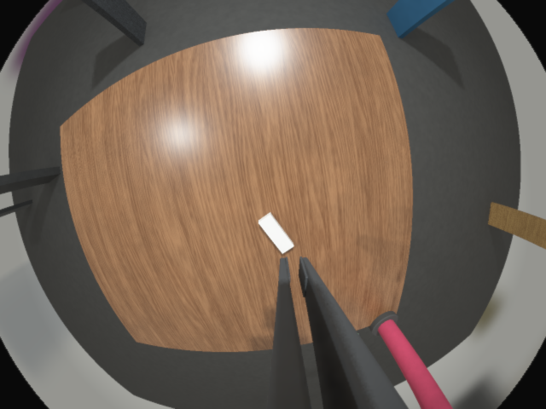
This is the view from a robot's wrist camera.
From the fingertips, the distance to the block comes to 8in.
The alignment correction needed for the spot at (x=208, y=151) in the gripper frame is 5in to the left and 3in up.
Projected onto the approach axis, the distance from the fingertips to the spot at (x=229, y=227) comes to 8in.
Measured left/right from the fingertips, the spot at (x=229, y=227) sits 4in to the left.
